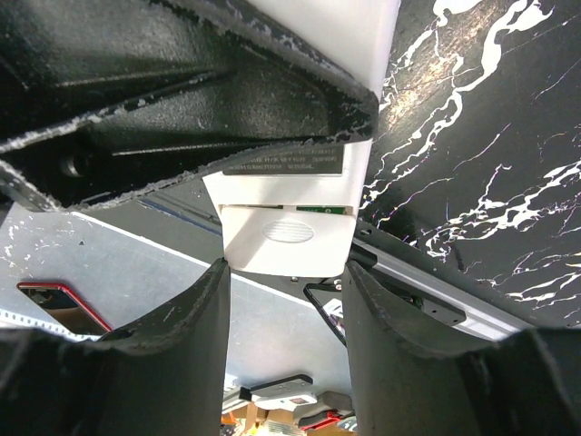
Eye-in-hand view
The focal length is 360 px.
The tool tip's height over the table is 0.161 meters.
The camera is 0.248 meters above the table.
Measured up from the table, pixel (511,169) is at 0.000 meters.
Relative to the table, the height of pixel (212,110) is 0.176 meters.
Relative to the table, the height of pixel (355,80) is 0.173 meters.
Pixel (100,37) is 0.181 meters above the table.
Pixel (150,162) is 0.178 meters above the table.
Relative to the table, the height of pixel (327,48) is 0.171 meters.
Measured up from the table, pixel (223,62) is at 0.178 meters.
